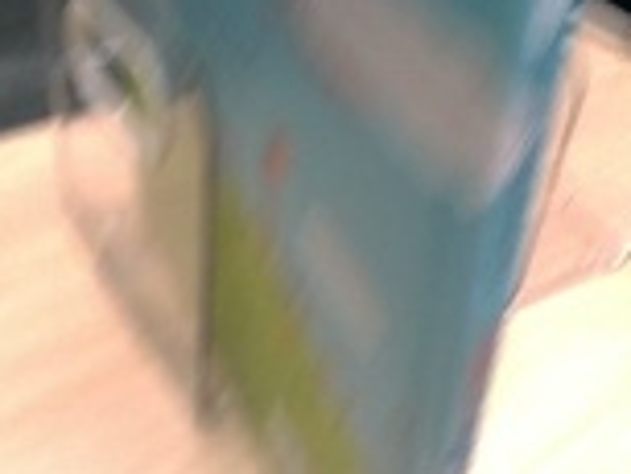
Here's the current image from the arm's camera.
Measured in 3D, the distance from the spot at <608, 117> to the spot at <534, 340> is 122mm.
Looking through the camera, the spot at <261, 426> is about 312mm away.
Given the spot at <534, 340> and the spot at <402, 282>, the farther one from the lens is the spot at <534, 340>.
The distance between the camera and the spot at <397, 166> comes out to 173mm.
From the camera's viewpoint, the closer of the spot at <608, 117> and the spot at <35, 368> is the spot at <35, 368>.
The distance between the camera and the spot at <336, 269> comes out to 214mm.
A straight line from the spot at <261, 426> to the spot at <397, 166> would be 165mm long.
